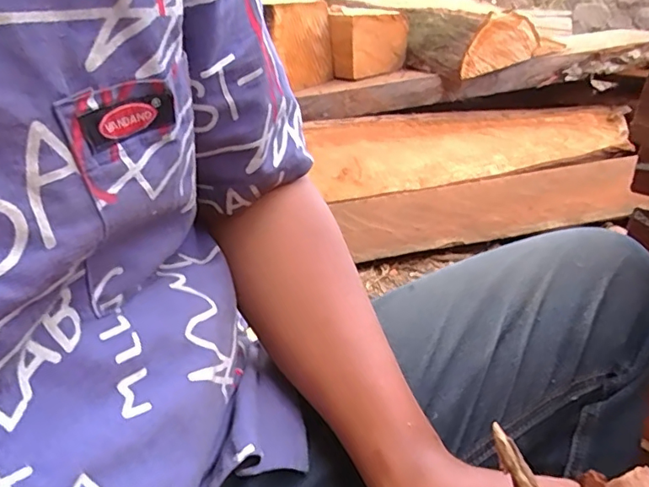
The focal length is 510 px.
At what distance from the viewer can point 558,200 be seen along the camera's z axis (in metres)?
1.571

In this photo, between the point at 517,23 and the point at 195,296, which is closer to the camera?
the point at 195,296

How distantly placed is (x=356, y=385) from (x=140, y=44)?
0.648 feet

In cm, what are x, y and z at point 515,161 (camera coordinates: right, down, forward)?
(65.3, -27.9, 170.8)

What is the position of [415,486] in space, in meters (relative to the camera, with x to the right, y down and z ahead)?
(0.045, 0.119, 0.255)

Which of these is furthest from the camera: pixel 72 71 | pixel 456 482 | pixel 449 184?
pixel 449 184

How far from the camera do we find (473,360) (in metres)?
0.332

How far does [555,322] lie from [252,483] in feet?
0.716

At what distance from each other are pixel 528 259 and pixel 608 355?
0.275 ft

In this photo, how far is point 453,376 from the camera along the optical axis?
0.329 m

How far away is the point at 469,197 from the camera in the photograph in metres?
1.565

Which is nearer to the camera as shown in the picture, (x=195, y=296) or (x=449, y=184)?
(x=195, y=296)

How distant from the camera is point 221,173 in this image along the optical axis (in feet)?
0.966

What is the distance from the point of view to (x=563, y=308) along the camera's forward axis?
347 millimetres

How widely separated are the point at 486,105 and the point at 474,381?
65.65 inches

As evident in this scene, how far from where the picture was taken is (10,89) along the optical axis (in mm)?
161

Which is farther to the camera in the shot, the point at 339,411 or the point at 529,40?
the point at 529,40

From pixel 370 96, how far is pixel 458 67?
0.300m

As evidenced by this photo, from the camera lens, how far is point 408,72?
5.777ft

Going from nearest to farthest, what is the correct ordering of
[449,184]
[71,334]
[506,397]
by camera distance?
[71,334]
[506,397]
[449,184]

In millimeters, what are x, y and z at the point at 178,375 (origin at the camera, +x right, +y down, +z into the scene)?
(-66, 60, 242)

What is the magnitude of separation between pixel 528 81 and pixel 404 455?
6.026 feet

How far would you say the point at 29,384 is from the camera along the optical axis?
0.195m
